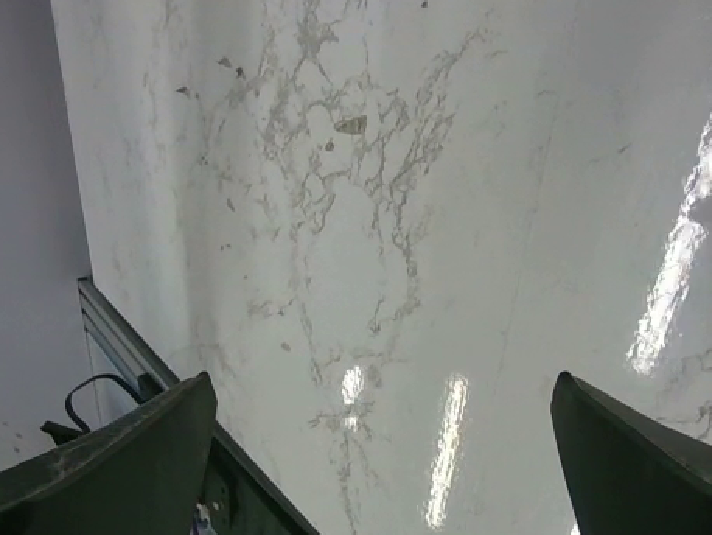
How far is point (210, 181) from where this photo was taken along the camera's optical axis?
0.44 meters

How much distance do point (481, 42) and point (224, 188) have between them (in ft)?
0.78

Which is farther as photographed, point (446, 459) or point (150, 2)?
point (150, 2)

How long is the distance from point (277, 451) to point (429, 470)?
17.7 cm

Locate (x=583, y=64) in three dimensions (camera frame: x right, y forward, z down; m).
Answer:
(0.076, 0.203, -0.068)

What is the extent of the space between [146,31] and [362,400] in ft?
1.04

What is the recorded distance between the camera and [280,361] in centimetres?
42.0

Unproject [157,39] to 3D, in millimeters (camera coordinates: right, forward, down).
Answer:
(-142, 455, -163)

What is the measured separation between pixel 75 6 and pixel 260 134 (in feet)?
1.04

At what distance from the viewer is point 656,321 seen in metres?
0.20

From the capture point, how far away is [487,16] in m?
0.23

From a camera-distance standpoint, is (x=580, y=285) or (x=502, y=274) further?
(x=502, y=274)

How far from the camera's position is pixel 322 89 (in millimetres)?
316

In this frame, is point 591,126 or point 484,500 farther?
point 484,500

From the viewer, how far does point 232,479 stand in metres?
0.54

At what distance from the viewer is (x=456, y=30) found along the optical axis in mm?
242

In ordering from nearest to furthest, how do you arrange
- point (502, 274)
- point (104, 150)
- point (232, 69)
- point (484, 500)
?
point (502, 274) < point (484, 500) < point (232, 69) < point (104, 150)

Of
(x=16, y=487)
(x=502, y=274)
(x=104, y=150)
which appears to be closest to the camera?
(x=16, y=487)

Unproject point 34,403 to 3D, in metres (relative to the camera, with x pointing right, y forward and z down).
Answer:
(-0.440, 0.842, 0.187)

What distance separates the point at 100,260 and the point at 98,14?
0.28 meters

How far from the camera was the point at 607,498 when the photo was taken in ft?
0.36

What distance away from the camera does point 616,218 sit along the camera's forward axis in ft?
0.67

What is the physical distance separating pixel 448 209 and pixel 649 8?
0.359 feet
